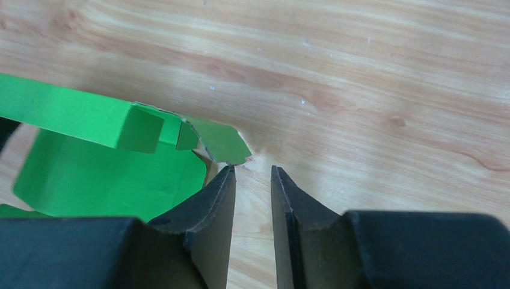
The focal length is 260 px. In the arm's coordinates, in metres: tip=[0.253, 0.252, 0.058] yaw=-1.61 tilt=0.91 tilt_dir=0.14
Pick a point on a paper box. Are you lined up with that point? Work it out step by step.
Paper box: pixel (113, 165)
Going straight down, the gripper lands at: (257, 168)
Error right in the image ≈ -0.123 m
Error up in the image ≈ 0.001 m
Image right, in the arm's axes = (cos(yaw), sin(yaw)) = (cos(-1.61), sin(-1.61)) = (-0.039, -0.999)
Image up, in the arm's axes = (-sin(yaw), cos(yaw)) = (0.999, -0.039)
Move = error right × image right + error up × image up = -0.123 × (-0.039, -0.999) + 0.001 × (0.999, -0.039) = (0.006, 0.123) m
Target = tip + move = (0.253, 0.252) + (0.006, 0.123) = (0.259, 0.375) m
Length of the move = √(0.006² + 0.123²) = 0.123 m
Lined up (within 0.02 m)? 0.123 ≥ 0.02, so no
